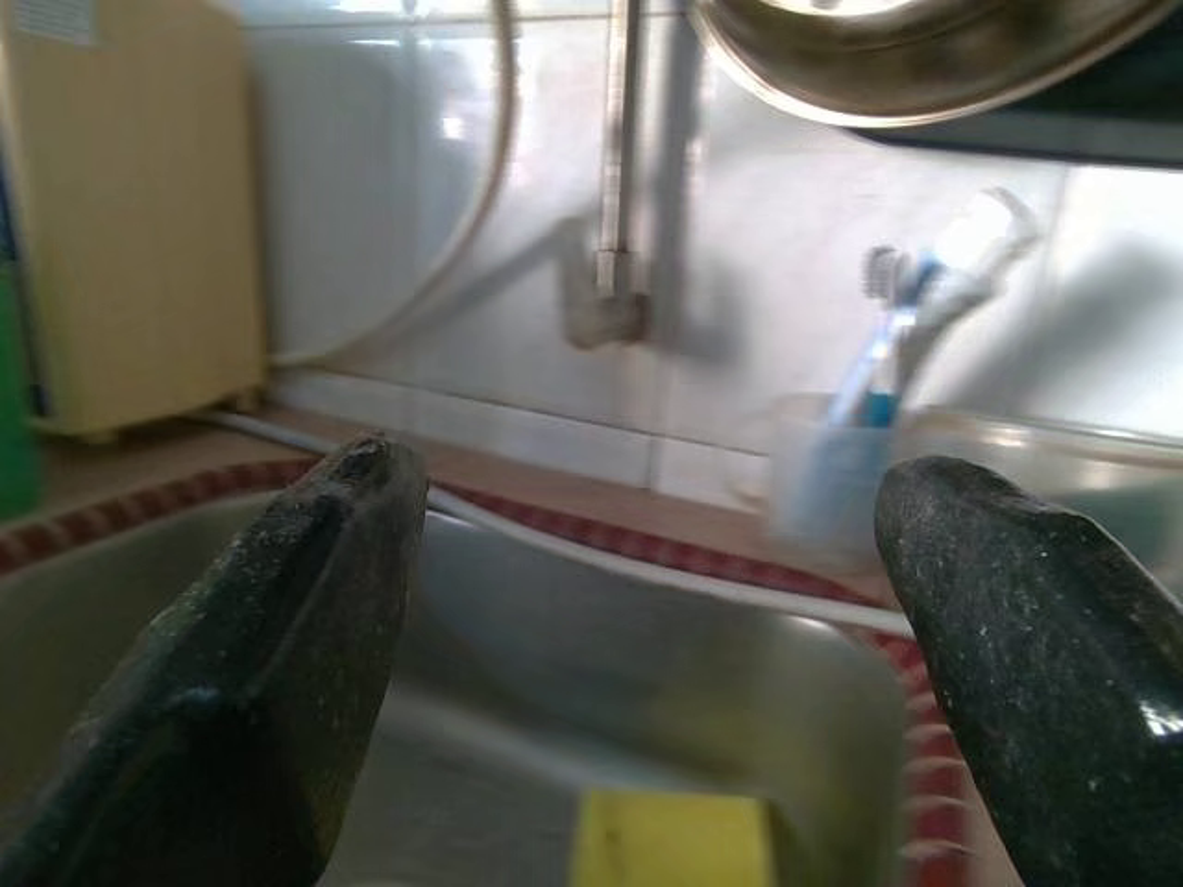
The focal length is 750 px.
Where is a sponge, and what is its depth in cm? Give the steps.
Position in the image: (642, 839)
Endpoints: (577, 838), (769, 838)
Span in pixels = 769 - 577 = 192 px
Real span ≈ 9.3 cm
Distance = focal length · real span / span in pixels = 750 · 9.3 / 192 = 36.3 cm
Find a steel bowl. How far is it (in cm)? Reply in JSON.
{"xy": [853, 63], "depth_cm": 32.3}
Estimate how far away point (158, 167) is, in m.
0.442
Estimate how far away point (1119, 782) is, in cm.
5.9
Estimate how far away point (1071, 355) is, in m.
0.363
